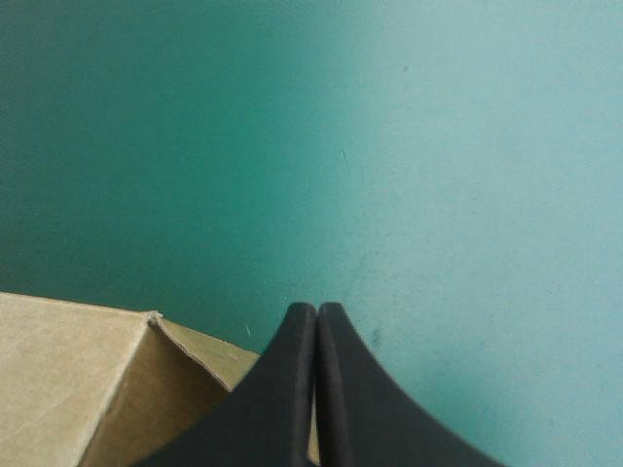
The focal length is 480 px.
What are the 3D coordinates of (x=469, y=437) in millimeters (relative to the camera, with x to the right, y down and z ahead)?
(97, 138, 296)

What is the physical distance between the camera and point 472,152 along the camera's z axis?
0.356m

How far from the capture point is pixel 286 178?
0.391 metres

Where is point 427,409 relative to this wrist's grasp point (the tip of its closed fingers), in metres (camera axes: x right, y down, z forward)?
(0.073, 0.094, 0.185)

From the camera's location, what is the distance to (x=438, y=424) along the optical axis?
7.1cm

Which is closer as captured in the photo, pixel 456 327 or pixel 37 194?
pixel 456 327

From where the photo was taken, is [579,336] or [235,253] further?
[235,253]

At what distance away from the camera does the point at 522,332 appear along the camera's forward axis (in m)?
0.308

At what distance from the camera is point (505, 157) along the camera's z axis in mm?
348

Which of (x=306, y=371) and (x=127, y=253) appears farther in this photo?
(x=127, y=253)

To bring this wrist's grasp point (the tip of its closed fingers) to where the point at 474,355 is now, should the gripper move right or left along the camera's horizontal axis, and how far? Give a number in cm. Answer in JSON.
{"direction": "right", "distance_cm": 10.4}

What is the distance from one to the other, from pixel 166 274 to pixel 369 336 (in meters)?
0.171

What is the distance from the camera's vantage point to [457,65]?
1.258 ft

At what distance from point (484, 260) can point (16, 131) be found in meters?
0.460

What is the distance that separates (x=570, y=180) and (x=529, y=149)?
35 mm

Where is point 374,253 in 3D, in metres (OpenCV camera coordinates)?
(0.047, 0.031, 0.351)

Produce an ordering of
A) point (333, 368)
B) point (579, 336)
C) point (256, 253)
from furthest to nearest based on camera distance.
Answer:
point (256, 253) → point (579, 336) → point (333, 368)

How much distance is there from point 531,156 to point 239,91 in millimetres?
248

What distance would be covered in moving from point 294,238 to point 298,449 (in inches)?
12.13

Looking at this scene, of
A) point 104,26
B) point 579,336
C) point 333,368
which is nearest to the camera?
point 333,368

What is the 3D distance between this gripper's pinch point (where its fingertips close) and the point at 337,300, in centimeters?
22.7

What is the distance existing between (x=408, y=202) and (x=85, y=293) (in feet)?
0.903

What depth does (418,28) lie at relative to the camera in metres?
0.405

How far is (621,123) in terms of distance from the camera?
1.097 feet

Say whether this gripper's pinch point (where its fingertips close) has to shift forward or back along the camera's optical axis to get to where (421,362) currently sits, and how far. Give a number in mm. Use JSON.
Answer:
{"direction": "forward", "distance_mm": 195}

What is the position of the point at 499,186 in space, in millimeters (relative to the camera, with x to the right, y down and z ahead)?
(134, -17, 342)

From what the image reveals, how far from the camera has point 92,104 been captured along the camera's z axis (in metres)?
0.476
